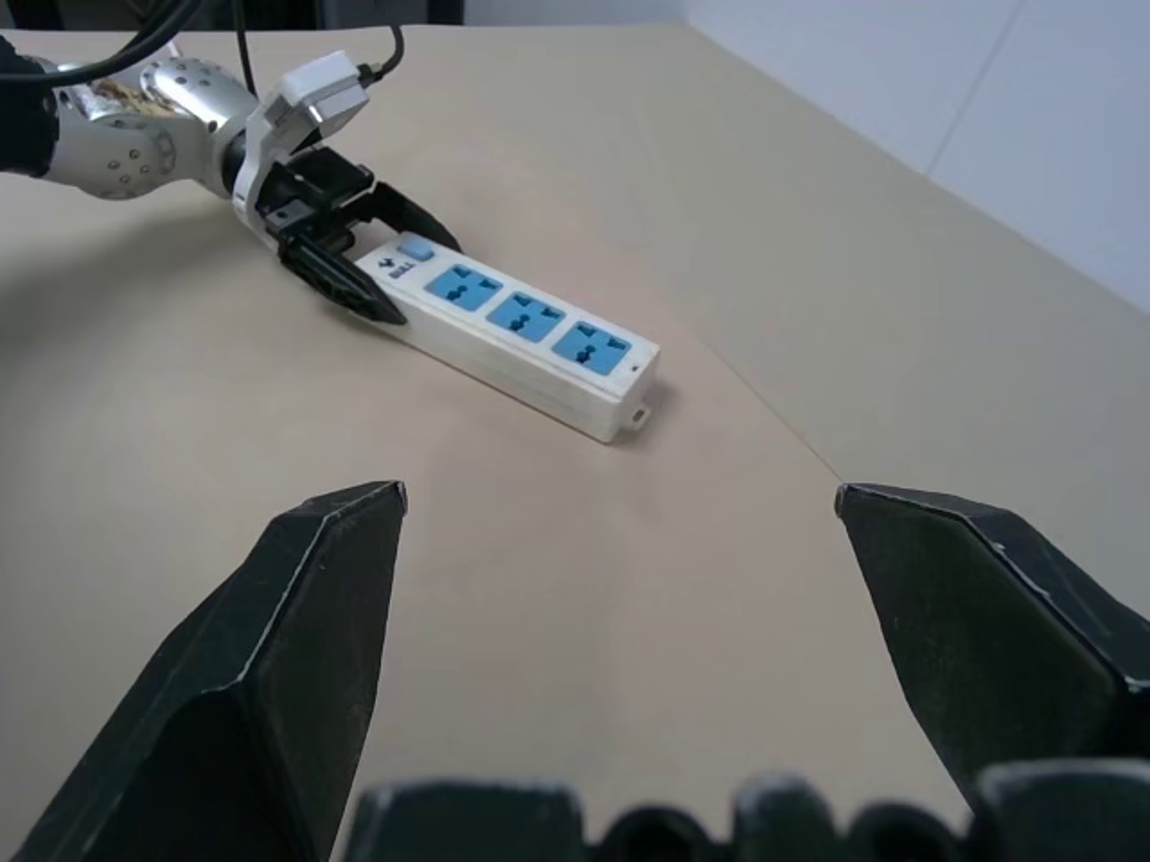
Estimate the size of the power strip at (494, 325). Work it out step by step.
Actual size ~ 17.2 cm
Edges: (360, 258), (642, 399)
Size in pixels = sqrt((642 - 360)**2 + (399 - 258)**2) = 315 px
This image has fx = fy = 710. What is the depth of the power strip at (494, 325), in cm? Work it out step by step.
Depth = focal length * actual size / size in pixels = 710 * 17.2 / 315 = 38.8 cm
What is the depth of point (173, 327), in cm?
38.8
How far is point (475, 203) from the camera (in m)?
0.527
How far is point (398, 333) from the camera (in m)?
0.398
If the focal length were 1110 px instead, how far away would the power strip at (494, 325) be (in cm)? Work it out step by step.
Depth = focal length * actual size / size in pixels = 1110 * 17.2 / 315 = 60.6 cm
